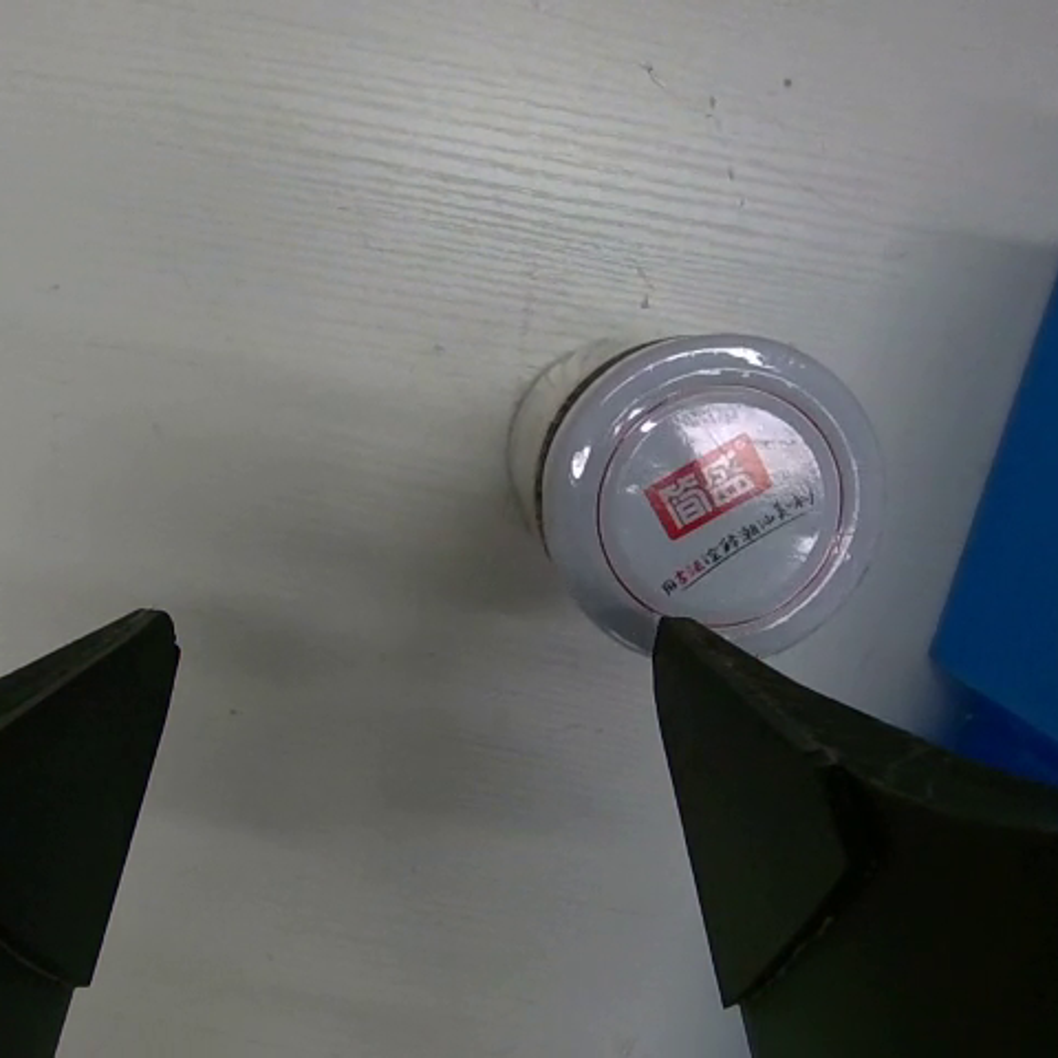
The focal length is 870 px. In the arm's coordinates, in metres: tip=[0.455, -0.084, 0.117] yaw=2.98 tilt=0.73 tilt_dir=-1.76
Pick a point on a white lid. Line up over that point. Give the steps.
White lid: at (713, 479)
Going straight down, the gripper lands at: (413, 539)
Error right in the image: about 0.054 m
Error up in the image: about 0.026 m
Image right, in the arm's axes = (cos(yaw), sin(yaw)) = (cos(2.98), sin(2.98)) = (-0.987, 0.161)
Image up, in the arm's axes = (-sin(yaw), cos(yaw)) = (-0.161, -0.987)
Move = error right * image right + error up * image up = 0.054 * (-0.987, 0.161) + 0.026 * (-0.161, -0.987) = (-0.057, -0.017) m
Target = tip + move = (0.455, -0.084) + (-0.057, -0.017) = (0.398, -0.101) m
Distance to move = sqrt((-0.057)^2 + (-0.017)^2) = 0.059 m
Lined up before moving (within 0.02 m)? 0.059 >= 0.02, so no
